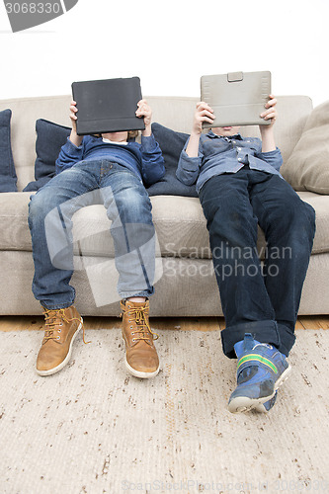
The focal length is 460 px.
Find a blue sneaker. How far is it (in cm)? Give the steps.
Position in the image: (257, 375)
Endpoints: (249, 409), (265, 343)
Apparent span = √((265 - 249)² + (409 - 343)²) = 68 px
Real span ≈ 16.3 cm
Depth = focal length · real span / apparent span = 460 · 16.3 / 68 = 110.3 cm
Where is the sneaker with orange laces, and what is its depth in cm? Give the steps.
Position in the image: (139, 340)
Endpoints: (131, 301), (145, 377)
Apparent span = √((145 - 131)² + (377 - 301)²) = 77 px
Real span ≈ 22.7 cm
Depth = focal length · real span / apparent span = 460 · 22.7 / 77 = 135.6 cm
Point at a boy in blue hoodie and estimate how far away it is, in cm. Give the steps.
Position in the image: (127, 232)
Endpoints: (60, 369), (141, 100)
Apparent span = √((141 - 60)² + (369 - 100)²) = 281 px
Real span ≈ 87.2 cm
Depth = focal length · real span / apparent span = 460 · 87.2 / 281 = 142.7 cm
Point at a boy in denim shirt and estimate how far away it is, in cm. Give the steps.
Position in the image: (236, 258)
Endpoints: (206, 104), (272, 406)
Apparent span = √((272 - 206)² + (406 - 104)²) = 309 px
Real span ≈ 88.0 cm
Depth = focal length · real span / apparent span = 460 · 88.0 / 309 = 131.0 cm
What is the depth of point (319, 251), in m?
1.537
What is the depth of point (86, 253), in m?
1.542
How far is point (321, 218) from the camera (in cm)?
150.7
